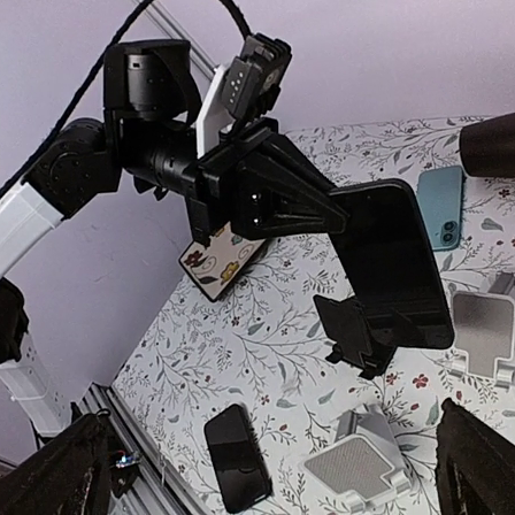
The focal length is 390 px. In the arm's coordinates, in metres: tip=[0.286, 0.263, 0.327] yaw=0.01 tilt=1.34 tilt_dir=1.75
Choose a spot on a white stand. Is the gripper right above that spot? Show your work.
White stand: at (491, 316)
Spot straight below the gripper: (476, 502)
Gap right in the image ≈ 0.068 m
Gap up in the image ≈ 0.142 m
Image right, in the arm's axes = (cos(yaw), sin(yaw)) = (cos(0.01), sin(0.01)) = (1.000, 0.010)
Image up, in the arm's axes = (-sin(yaw), cos(yaw)) = (-0.010, 1.000)
Move = gap right × image right + gap up × image up = 0.068 × (1.000, 0.010) + 0.142 × (-0.010, 1.000) = (0.067, 0.143) m
Target = tip + move = (0.286, 0.263) + (0.067, 0.143) = (0.353, 0.406) m
Distance to move = √(0.067² + 0.143²) = 0.158 m
Lined up (within 0.02 m)? 0.158 ≥ 0.02, so no
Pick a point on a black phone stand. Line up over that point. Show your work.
Black phone stand: at (355, 347)
Spot straight below the gripper: (476, 502)
Gap right in the image ≈ -0.078 m
Gap up in the image ≈ 0.192 m
Image right, in the arm's axes = (cos(yaw), sin(yaw)) = (cos(0.01), sin(0.01)) = (1.000, 0.010)
Image up, in the arm's axes = (-sin(yaw), cos(yaw)) = (-0.010, 1.000)
Move = gap right × image right + gap up × image up = -0.078 × (1.000, 0.010) + 0.192 × (-0.010, 1.000) = (-0.080, 0.191) m
Target = tip + move = (0.286, 0.263) + (-0.080, 0.191) = (0.206, 0.454) m
Distance to move = √((-0.080)² + 0.191²) = 0.207 m
Lined up before the move (within 0.02 m)? 0.207 ≥ 0.02, so no
